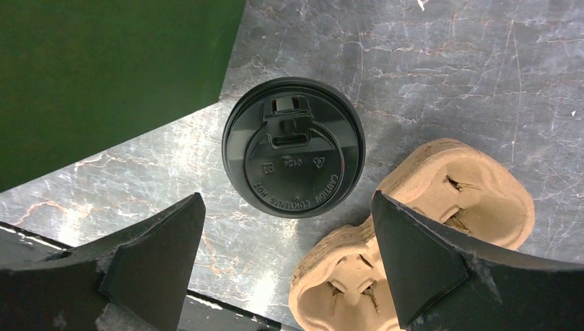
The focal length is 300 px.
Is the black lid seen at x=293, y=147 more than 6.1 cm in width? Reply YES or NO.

YES

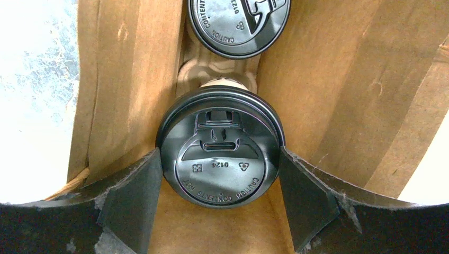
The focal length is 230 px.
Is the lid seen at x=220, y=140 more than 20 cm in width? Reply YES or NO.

NO

